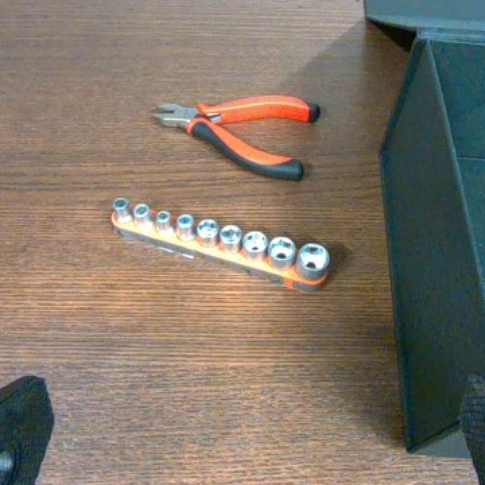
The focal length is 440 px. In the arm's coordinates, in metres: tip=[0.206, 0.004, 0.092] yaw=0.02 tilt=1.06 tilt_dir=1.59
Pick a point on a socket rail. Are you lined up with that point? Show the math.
Socket rail: at (220, 243)
Going straight down, the gripper lands at: (254, 467)
Error right in the picture ≈ -0.020 m
Error up in the picture ≈ 0.104 m
Picture right, in the arm's axes = (cos(yaw), sin(yaw)) = (cos(0.02), sin(0.02)) = (1.000, 0.020)
Picture up, in the arm's axes = (-sin(yaw), cos(yaw)) = (-0.020, 1.000)
Move = error right × picture right + error up × picture up = -0.020 × (1.000, 0.020) + 0.104 × (-0.020, 1.000) = (-0.022, 0.104) m
New position = tip + move = (0.206, 0.004) + (-0.022, 0.104) = (0.184, 0.108) m
Length of the move = √((-0.022)² + 0.104²) = 0.106 m
Lined up (within 0.02 m)? 0.106 ≥ 0.02, so no
